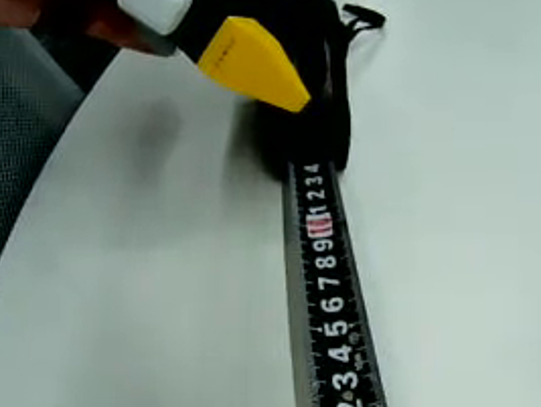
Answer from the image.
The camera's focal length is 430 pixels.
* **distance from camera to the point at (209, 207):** 8.9 inches.
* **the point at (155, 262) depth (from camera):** 8.0 inches.
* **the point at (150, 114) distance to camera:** 12.4 inches.
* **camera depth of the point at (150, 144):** 11.1 inches.
